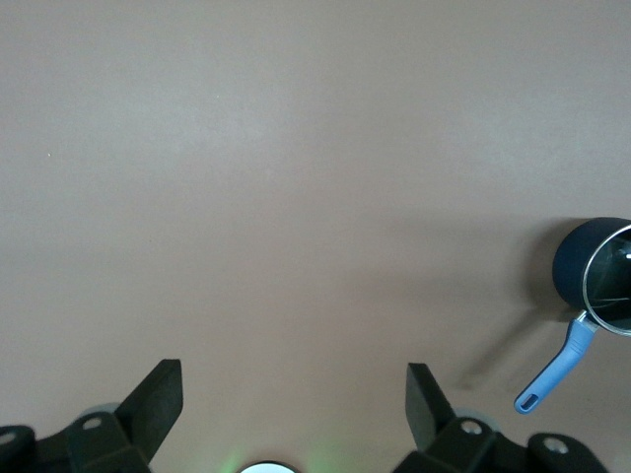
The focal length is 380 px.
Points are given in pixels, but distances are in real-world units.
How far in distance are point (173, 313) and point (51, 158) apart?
1.031ft

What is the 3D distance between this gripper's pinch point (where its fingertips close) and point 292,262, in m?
0.466

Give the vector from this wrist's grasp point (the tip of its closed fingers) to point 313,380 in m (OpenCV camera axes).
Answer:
(0.001, 0.183, 0.502)

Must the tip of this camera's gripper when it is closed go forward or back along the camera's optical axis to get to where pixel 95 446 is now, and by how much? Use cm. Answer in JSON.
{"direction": "back", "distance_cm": 6.9}

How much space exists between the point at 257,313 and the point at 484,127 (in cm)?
46.9

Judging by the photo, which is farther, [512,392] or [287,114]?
[512,392]

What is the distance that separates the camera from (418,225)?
61.4 centimetres

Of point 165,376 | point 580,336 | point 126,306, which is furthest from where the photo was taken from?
point 126,306

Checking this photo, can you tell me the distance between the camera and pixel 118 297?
0.644 meters

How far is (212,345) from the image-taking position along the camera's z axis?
65.7 cm

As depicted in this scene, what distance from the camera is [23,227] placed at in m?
0.623

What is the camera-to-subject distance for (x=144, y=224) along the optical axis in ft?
2.033

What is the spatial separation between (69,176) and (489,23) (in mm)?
688

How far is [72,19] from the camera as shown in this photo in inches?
22.24

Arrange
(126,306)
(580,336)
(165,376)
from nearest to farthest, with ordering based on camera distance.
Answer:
(165,376)
(580,336)
(126,306)

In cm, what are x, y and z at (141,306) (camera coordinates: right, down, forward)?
(-30.1, 11.3, 64.6)

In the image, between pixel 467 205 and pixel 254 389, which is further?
pixel 254 389

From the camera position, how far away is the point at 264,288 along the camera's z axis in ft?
2.089

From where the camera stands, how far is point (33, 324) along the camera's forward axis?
25.78 inches

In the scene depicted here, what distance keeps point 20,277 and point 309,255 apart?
490 millimetres

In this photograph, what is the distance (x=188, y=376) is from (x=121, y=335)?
136mm

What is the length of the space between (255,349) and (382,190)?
342 millimetres

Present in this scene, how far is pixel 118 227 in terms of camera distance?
2.039 feet

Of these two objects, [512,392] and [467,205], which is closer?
[467,205]

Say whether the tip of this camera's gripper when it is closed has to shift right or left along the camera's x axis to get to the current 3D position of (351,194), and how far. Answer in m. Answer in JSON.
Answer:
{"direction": "right", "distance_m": 0.062}

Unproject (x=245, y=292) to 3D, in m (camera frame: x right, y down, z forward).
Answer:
(-0.121, 0.086, 0.638)

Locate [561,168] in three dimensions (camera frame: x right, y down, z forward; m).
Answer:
(0.381, -0.113, 0.594)
